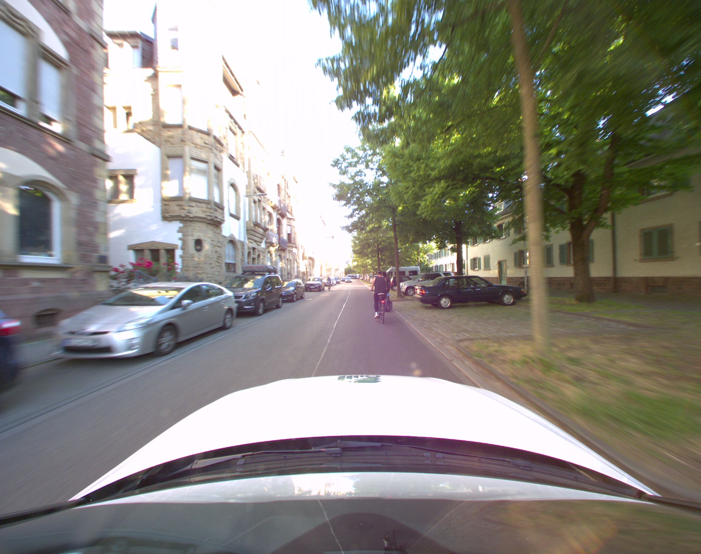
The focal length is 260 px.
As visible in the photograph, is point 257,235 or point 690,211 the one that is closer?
point 690,211

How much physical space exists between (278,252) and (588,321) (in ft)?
79.9

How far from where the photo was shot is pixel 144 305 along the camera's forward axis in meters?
5.52

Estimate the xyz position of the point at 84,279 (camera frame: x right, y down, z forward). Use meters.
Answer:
(-7.79, 0.13, 7.54)

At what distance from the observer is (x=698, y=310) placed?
25.9 ft

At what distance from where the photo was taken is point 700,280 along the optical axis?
34.2ft

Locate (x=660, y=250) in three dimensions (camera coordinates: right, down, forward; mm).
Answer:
(13718, -1087, 11785)

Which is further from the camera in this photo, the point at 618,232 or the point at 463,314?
the point at 618,232

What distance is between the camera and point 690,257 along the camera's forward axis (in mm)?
10784

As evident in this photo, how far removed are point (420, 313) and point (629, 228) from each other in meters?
12.0

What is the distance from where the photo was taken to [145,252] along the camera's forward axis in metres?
13.4

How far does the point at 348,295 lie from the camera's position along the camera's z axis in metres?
22.2

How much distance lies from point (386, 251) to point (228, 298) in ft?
71.8

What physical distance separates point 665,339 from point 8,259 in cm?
1400

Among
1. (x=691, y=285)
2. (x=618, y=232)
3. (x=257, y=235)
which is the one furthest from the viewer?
(x=257, y=235)

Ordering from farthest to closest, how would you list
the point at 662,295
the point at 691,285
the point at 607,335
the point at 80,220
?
the point at 662,295
the point at 691,285
the point at 80,220
the point at 607,335

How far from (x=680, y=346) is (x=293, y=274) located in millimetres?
31092

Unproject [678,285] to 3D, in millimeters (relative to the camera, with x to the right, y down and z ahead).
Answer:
(13775, 425, 11191)

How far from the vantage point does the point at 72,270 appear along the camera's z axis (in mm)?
7177

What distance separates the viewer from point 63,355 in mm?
4600

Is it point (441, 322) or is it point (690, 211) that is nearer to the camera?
point (441, 322)

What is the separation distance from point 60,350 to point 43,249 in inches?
177

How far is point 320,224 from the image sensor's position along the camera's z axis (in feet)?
188
